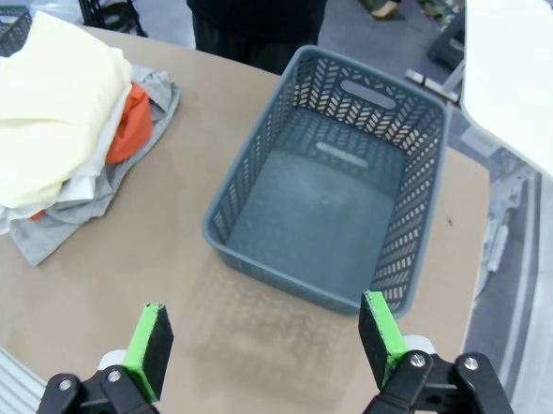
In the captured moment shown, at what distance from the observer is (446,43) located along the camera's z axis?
176.1 cm

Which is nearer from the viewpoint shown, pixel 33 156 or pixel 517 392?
pixel 33 156

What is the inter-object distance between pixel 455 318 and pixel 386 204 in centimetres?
20.0

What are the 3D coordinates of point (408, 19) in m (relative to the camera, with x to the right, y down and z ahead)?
(0.932, -1.348, 2.046)

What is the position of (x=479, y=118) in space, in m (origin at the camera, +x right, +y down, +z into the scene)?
(0.413, -0.184, 0.594)

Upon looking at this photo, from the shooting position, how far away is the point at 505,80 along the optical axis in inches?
26.27

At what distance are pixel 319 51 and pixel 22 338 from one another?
0.580m

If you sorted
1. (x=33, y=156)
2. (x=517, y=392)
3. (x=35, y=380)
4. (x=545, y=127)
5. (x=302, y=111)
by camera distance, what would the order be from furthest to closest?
(x=517, y=392) → (x=545, y=127) → (x=302, y=111) → (x=35, y=380) → (x=33, y=156)

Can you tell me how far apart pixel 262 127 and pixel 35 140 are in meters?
0.274

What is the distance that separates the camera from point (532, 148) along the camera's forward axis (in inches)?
23.31

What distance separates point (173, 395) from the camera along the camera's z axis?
0.365 m

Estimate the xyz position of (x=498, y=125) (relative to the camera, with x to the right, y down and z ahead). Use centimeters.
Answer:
(46.5, -17.4, 59.7)

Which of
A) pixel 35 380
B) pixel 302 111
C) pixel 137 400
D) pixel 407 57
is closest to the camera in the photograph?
pixel 137 400

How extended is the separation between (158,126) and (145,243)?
0.179 m

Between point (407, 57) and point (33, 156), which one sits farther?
point (407, 57)

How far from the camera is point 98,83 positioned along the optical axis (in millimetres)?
377

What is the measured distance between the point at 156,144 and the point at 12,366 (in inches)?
16.01

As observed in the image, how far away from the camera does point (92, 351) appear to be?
37.2 centimetres

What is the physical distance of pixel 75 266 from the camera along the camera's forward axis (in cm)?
41.0

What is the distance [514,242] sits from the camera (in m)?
1.504

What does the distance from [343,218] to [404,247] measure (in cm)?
11.2

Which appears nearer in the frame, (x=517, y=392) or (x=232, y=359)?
(x=232, y=359)

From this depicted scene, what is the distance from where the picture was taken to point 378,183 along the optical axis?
0.496 meters
